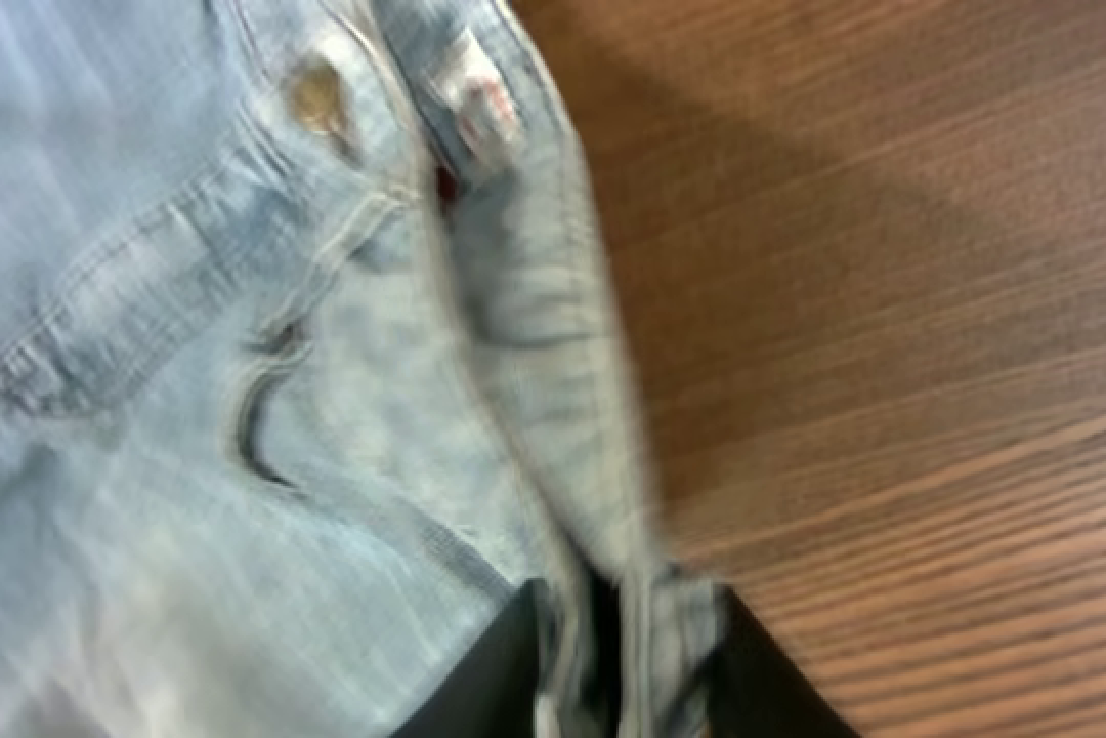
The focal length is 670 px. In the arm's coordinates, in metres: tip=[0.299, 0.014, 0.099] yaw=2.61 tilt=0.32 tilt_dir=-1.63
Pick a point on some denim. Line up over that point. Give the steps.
Denim: pixel (318, 443)
Where the gripper would land: (692, 430)
Error right in the picture ≈ -0.123 m
Error up in the picture ≈ -0.010 m
Picture right, in the arm's axes = (cos(yaw), sin(yaw)) = (cos(2.61), sin(2.61)) = (-0.862, 0.507)
Picture up, in the arm's axes = (-sin(yaw), cos(yaw)) = (-0.507, -0.862)
Move = error right × picture right + error up × picture up = -0.123 × (-0.862, 0.507) + (-0.010) × (-0.507, -0.862) = (0.111, -0.054) m
New position = tip + move = (0.299, 0.014) + (0.111, -0.054) = (0.410, -0.040) m
Length of the move = √(0.111² + (-0.054)²) = 0.123 m
Lined up already (within 0.02 m)? 0.123 ≥ 0.02, so no
